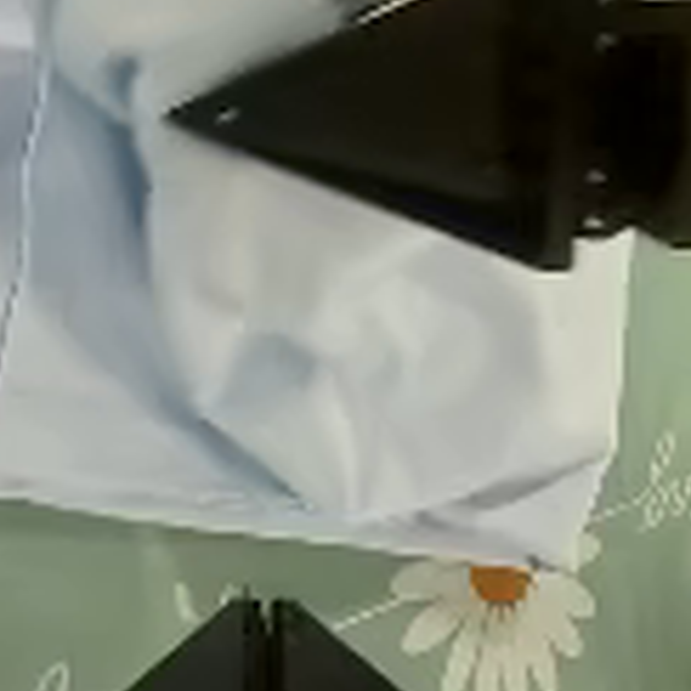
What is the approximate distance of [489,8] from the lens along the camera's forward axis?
0.957 ft

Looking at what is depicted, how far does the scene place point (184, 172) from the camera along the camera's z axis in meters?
0.412

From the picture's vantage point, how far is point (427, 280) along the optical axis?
19.04 inches

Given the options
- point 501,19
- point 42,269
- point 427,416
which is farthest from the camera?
point 427,416

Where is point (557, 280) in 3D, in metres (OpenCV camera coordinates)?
(0.082, -0.025, 0.535)

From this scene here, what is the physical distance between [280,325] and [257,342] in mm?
11

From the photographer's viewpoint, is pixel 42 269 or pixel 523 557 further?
pixel 523 557

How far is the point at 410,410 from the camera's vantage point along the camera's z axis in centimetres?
47.4

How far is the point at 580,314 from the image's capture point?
1.782ft

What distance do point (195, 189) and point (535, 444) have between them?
17.9 centimetres

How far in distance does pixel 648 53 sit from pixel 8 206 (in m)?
0.178

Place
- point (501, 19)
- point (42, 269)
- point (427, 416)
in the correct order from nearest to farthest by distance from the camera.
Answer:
1. point (501, 19)
2. point (42, 269)
3. point (427, 416)

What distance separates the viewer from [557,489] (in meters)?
0.527

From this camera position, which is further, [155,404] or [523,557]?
[523,557]

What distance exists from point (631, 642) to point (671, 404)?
0.337 feet

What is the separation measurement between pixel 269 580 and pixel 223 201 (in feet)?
0.391

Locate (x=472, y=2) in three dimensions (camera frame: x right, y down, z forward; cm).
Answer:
(2.7, -7.2, 29.2)

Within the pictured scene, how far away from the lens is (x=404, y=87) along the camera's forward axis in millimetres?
296

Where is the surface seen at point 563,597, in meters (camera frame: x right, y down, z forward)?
(0.084, 0.098, 0.525)

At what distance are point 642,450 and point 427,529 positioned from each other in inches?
5.21

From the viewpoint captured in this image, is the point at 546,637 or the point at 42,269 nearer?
the point at 42,269

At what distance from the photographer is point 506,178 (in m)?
0.299

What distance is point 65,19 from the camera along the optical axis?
39.1 centimetres
